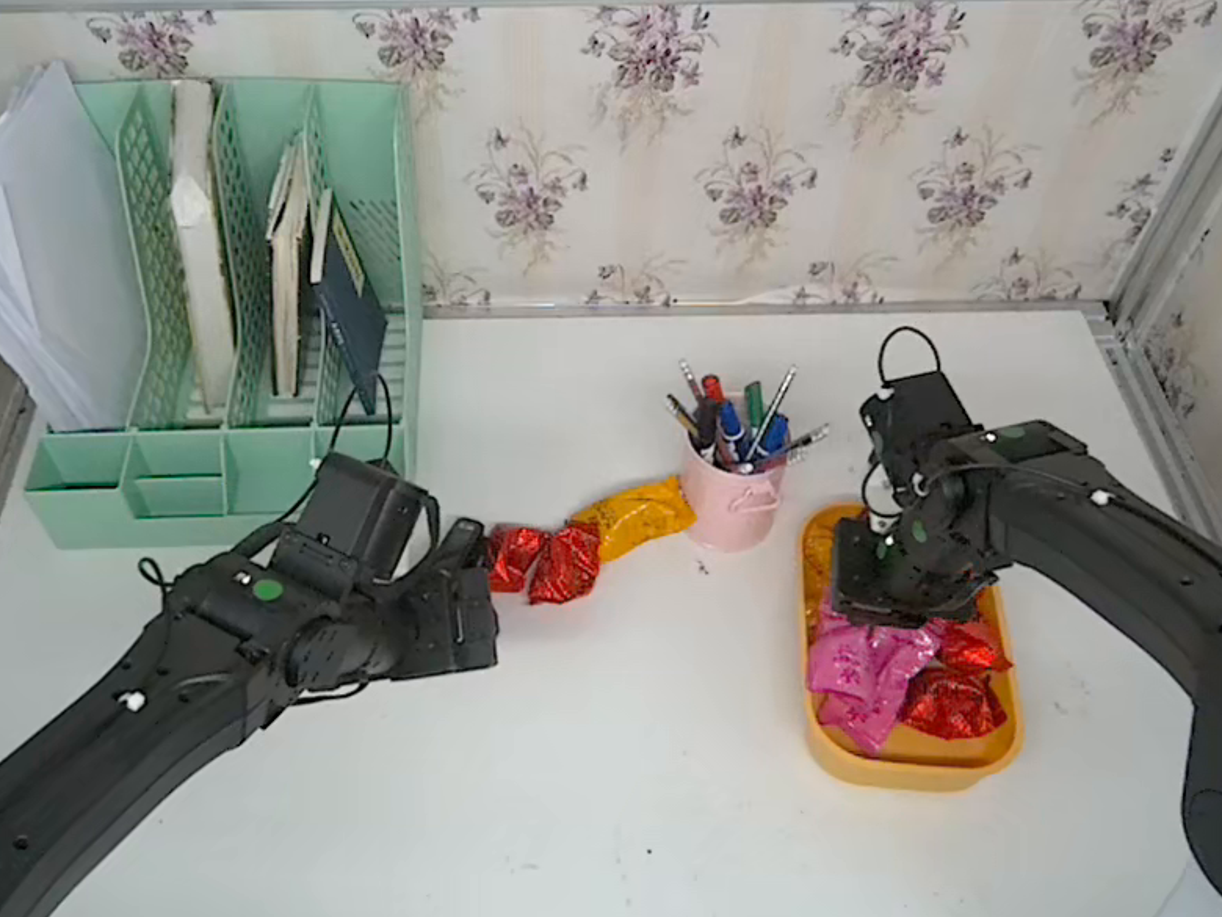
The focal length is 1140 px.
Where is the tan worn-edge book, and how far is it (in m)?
(285, 229), 1.001 m
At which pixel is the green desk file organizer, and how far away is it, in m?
(270, 242), 0.999 m
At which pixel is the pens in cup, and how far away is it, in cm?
(751, 436), 101.4 cm
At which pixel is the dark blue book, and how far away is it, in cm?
(347, 293), 112.7 cm
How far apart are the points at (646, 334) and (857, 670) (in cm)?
51.3
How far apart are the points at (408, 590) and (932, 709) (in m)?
0.438
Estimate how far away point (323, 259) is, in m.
1.020
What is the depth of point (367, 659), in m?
0.685
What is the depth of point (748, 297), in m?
1.282
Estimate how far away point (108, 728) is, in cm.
50.2
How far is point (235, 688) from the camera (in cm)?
54.5
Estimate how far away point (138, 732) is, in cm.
50.5
